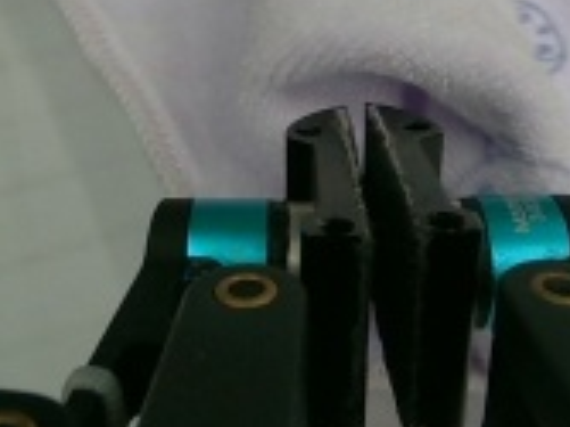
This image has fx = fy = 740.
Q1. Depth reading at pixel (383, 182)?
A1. 9.3 cm

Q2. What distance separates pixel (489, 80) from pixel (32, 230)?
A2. 11.0 cm

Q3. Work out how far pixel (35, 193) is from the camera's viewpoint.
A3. 17.3 cm

